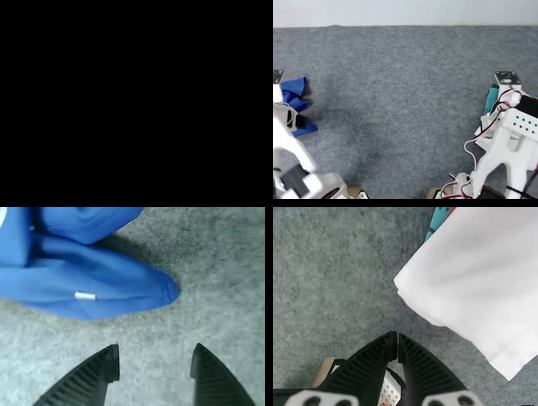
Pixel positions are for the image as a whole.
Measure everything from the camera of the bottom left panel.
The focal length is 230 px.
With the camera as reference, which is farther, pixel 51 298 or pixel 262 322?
pixel 262 322

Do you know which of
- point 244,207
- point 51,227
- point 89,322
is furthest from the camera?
point 89,322

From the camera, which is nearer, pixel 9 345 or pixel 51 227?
pixel 51 227

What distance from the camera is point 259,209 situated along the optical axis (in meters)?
0.17

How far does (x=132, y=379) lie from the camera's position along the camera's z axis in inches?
8.38

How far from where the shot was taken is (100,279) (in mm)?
156

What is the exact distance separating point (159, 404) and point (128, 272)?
0.422ft

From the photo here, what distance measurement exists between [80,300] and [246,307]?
13.1 centimetres

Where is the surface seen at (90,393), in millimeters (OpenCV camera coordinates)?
(-16, 34, 92)

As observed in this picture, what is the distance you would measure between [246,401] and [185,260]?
0.12m

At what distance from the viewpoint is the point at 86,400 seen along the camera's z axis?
0.289ft

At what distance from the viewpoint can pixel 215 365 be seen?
110 mm

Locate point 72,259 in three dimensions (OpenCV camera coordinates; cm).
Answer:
(-3.9, -3.1, 15.4)

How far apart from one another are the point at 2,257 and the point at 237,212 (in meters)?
0.17

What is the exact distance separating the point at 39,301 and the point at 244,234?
16.0 cm

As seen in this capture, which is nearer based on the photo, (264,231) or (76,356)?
(264,231)

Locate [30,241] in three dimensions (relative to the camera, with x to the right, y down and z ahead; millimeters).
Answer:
(-62, -39, 143)

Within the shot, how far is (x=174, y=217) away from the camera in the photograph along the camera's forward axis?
18.0cm

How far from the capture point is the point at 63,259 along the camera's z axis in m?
0.15

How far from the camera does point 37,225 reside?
0.15m

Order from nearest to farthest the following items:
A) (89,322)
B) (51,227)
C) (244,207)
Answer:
(51,227) < (244,207) < (89,322)

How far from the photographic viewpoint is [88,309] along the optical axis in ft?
0.58

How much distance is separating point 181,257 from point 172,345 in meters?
0.07
